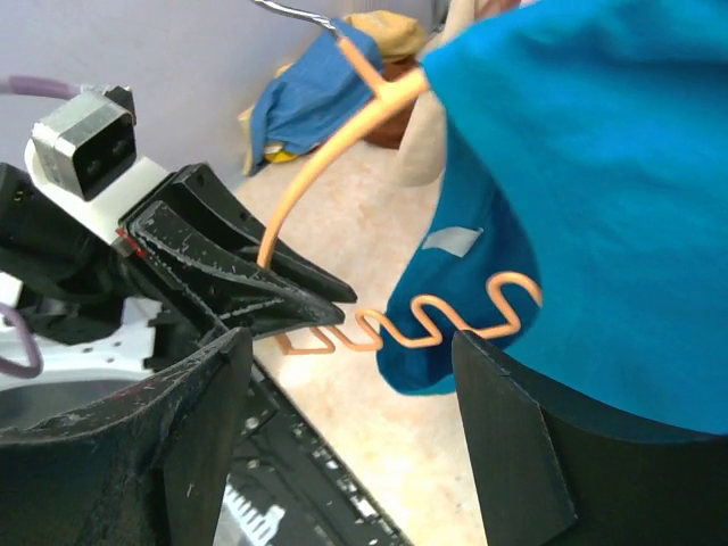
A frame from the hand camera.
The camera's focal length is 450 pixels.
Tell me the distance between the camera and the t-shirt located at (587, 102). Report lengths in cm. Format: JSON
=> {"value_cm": 12.6}
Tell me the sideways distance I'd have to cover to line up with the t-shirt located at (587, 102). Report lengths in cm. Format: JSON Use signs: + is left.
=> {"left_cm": -6.8}
